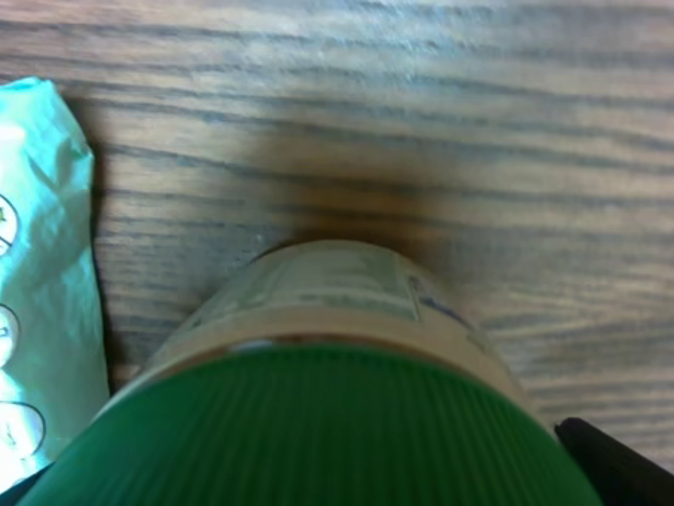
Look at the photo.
(1) If the goal is to move the gripper away from the teal packet at pixel x=0, y=372, is the correct sideways direction left or right?
Solution: right
(2) Which horizontal direction does the teal packet at pixel x=0, y=372 take toward the green ribbed lid at pixel x=325, y=437 in this image, right or left?
Solution: right
(3) So to get the green ribbed lid at pixel x=325, y=437 to the teal packet at pixel x=0, y=372, are we moving it closer to the camera or farther from the camera?
Solution: farther
(4) Considering only up and down in the image, which one takes the gripper toward the green ribbed lid at pixel x=325, y=437?
Solution: up
